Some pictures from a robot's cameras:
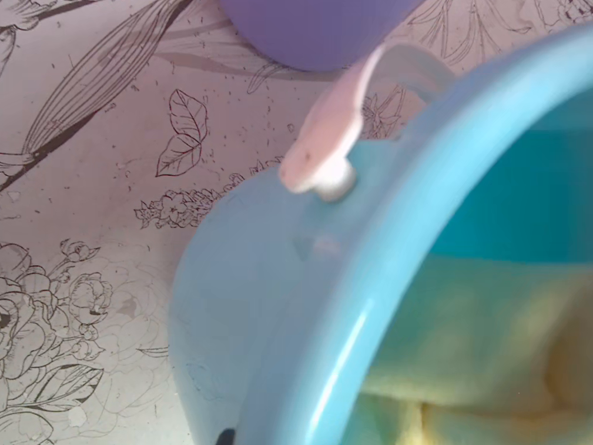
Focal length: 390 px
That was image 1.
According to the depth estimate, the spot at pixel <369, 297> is 61 mm from the camera.
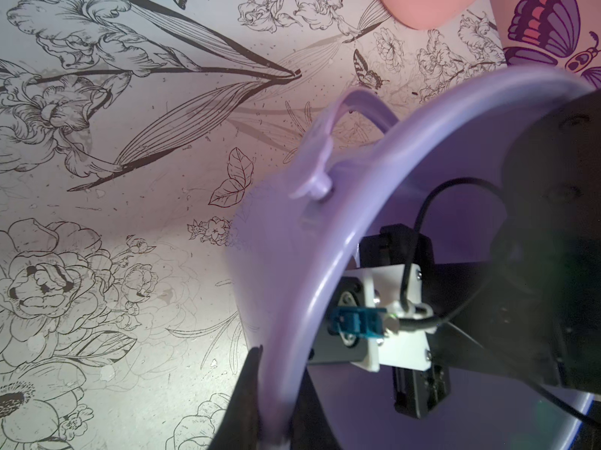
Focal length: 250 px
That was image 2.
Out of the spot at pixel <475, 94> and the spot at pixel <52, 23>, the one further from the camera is the spot at pixel <52, 23>.
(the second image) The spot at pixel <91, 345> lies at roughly 195 mm from the camera.
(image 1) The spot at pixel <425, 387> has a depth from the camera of 125 mm.
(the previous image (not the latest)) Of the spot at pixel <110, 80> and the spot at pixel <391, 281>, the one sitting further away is the spot at pixel <110, 80>.
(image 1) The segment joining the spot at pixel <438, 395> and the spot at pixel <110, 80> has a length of 285 mm.
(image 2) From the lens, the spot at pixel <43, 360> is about 181 mm away.
